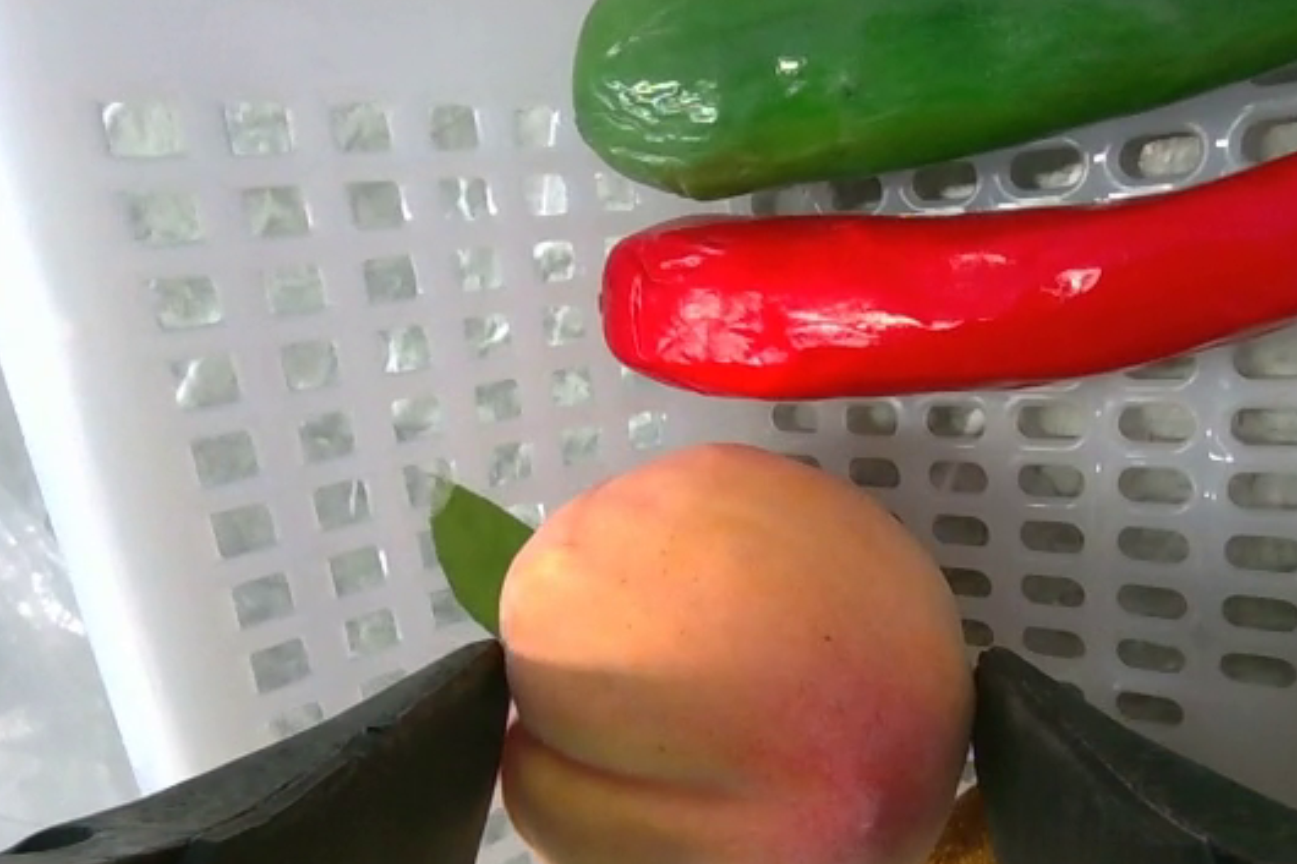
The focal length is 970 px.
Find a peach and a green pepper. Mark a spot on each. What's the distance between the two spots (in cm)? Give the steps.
Peach: at (737, 688), depth ≈ 12.0 cm
Green pepper: at (943, 52), depth ≈ 11.3 cm
Offset across the image ≈ 8.0 cm
Depth offset = 12.0 - 11.3 = 0.7 cm
Total distance = √(offset across the image² + depth offset²) = √(8.0² + 0.7²) = 8.0 cm
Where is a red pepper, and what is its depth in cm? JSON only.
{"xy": [1068, 272], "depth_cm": 11.8}
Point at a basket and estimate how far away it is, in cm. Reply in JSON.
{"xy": [285, 334], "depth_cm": 13.0}
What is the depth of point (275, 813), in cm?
8.3
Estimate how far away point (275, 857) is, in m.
0.082
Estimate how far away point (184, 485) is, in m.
0.126
